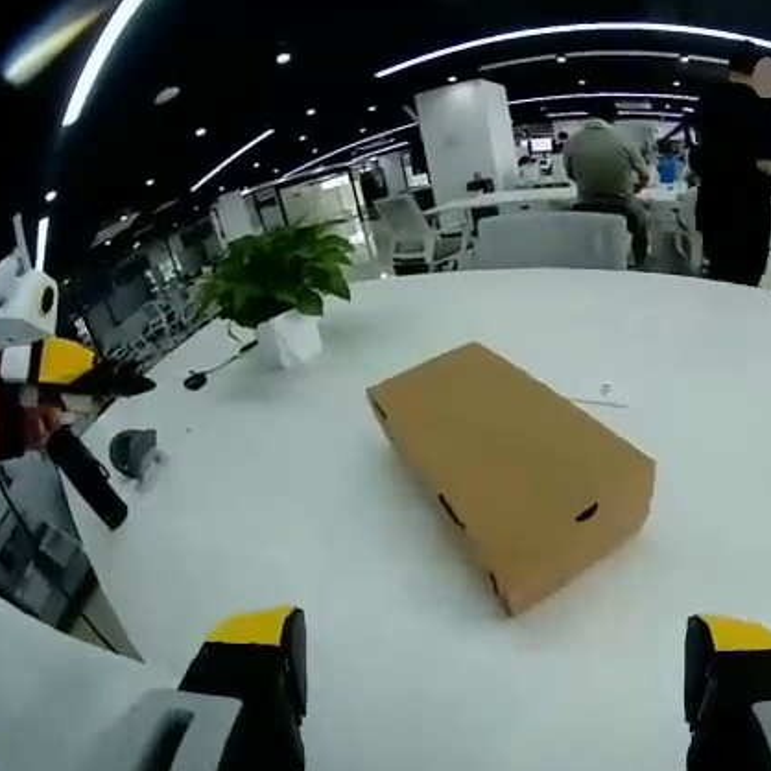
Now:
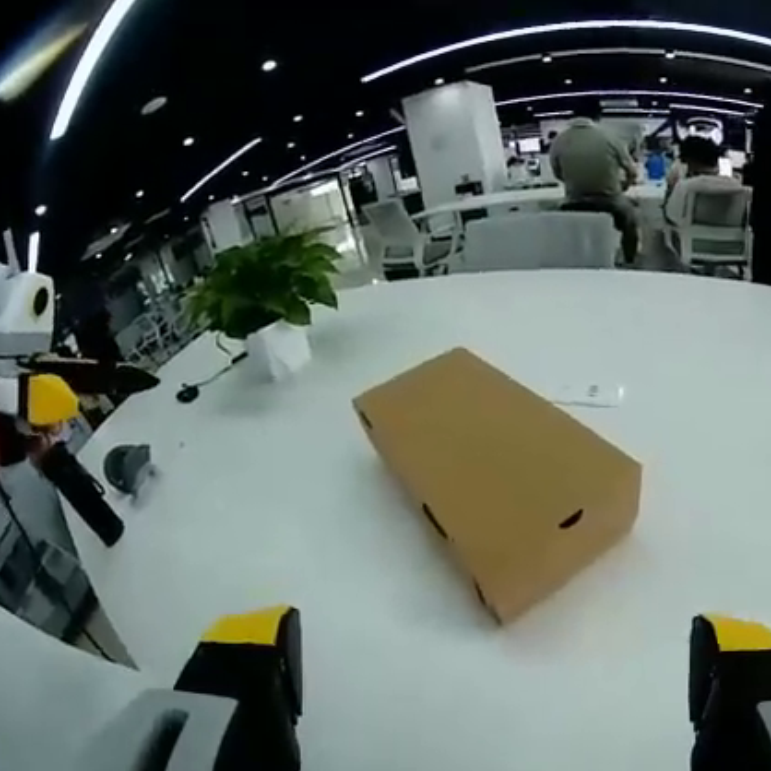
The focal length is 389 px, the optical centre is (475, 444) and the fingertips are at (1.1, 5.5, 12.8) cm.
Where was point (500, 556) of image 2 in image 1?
[515, 546]
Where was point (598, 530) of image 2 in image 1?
[611, 525]
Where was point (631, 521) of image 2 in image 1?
[643, 517]
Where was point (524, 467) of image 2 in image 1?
[541, 460]
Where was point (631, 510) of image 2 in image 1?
[644, 506]
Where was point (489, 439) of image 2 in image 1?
[506, 433]
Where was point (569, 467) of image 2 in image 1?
[584, 462]
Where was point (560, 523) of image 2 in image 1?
[576, 516]
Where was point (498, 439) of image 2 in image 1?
[515, 433]
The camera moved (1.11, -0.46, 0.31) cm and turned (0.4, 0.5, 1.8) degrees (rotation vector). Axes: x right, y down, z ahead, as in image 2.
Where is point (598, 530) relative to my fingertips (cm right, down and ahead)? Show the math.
In image 1: (611, 525)
Lens distortion: too large to triangulate
Depth: about 29.0 cm
Right of the camera: about 9.7 cm
Down from the camera: about 6.8 cm
From the fingertips = (right, down, depth) - fingertips = (9.7, 6.8, 29.0) - (1.1, 5.5, 12.8) = (8.6, 1.3, 16.2) cm
Would the fingertips close on that exact spot? no
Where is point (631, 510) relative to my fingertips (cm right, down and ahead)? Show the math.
In image 1: (644, 506)
Lens distortion: too large to triangulate
Depth: about 30.8 cm
Right of the camera: about 13.3 cm
Down from the camera: about 5.6 cm
From the fingertips = (right, down, depth) - fingertips = (13.3, 5.6, 30.8) - (1.1, 5.5, 12.8) = (12.2, 0.1, 18.0) cm
Would the fingertips close on that exact spot? no
